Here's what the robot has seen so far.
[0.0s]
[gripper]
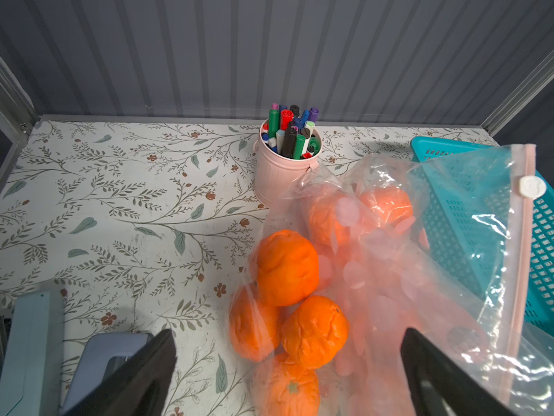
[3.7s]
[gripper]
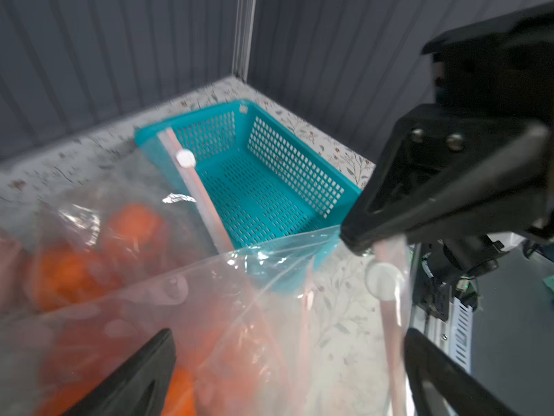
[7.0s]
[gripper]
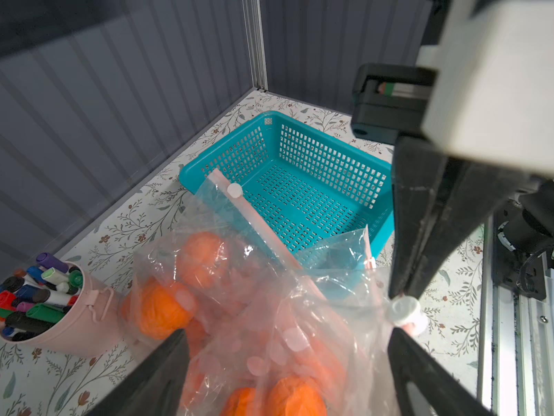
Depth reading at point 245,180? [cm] 54.2 centimetres
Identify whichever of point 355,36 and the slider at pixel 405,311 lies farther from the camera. point 355,36
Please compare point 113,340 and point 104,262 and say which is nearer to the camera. point 113,340
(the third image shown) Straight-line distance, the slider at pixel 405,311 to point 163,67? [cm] 64.6 centimetres
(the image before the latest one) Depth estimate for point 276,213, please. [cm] 48.8 centimetres
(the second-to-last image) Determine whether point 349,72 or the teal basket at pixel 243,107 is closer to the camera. the teal basket at pixel 243,107
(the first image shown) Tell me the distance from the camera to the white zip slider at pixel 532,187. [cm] 15.8 centimetres
